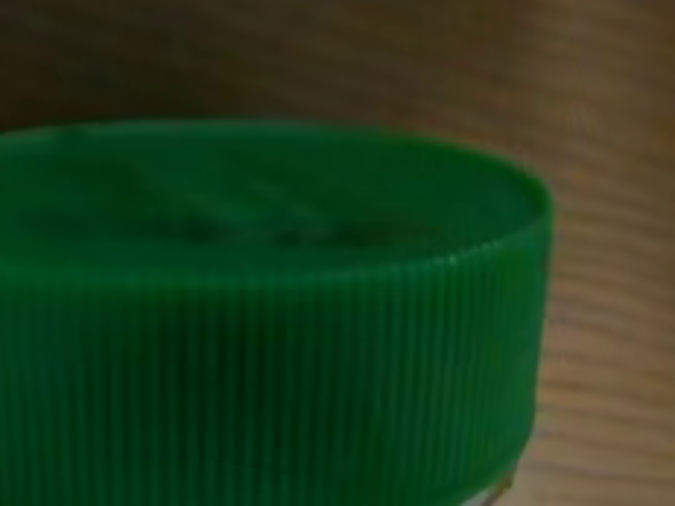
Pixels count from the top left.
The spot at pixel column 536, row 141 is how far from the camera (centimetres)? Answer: About 15.6 centimetres
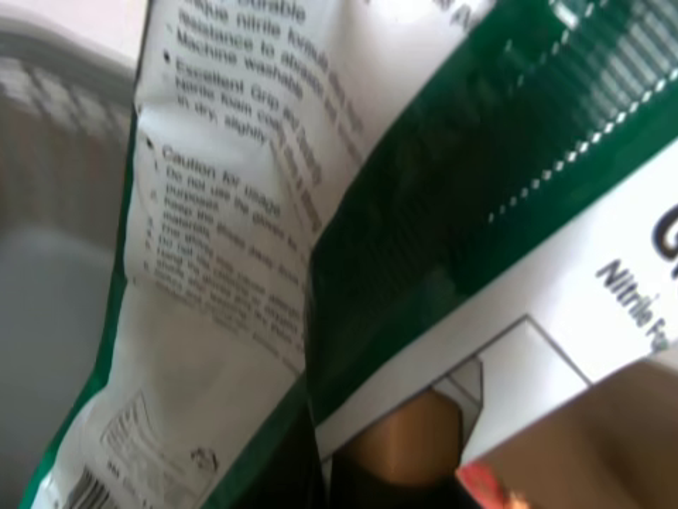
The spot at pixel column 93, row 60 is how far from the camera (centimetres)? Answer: About 39.5 centimetres
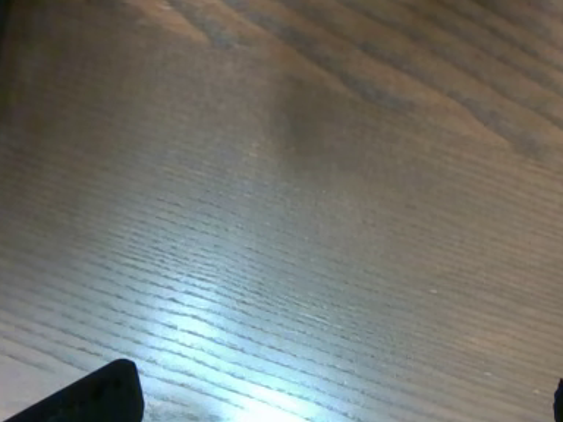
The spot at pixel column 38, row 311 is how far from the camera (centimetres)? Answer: About 25.4 centimetres
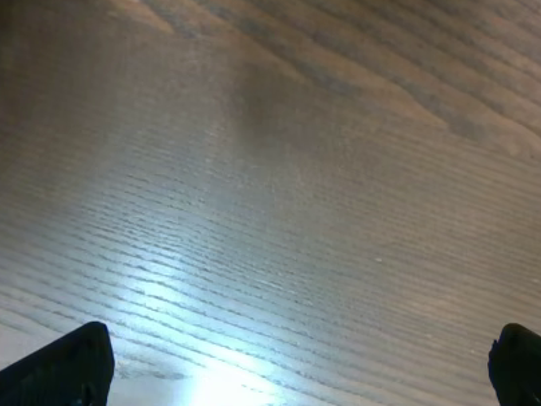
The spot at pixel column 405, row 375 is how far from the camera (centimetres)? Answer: About 26.4 centimetres
